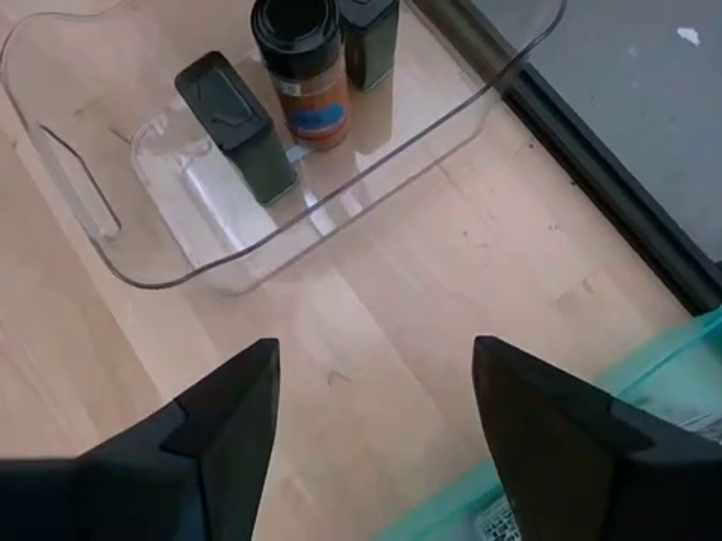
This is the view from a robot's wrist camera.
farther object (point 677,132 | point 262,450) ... point 677,132
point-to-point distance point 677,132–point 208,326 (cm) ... 128.8
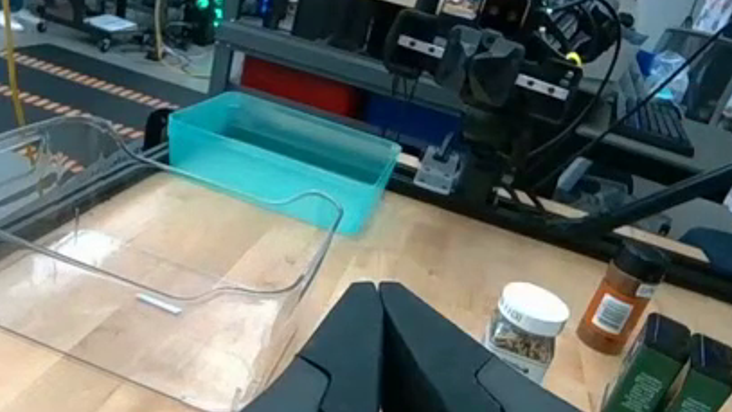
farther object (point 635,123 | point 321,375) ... point 635,123
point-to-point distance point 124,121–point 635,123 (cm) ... 257.0
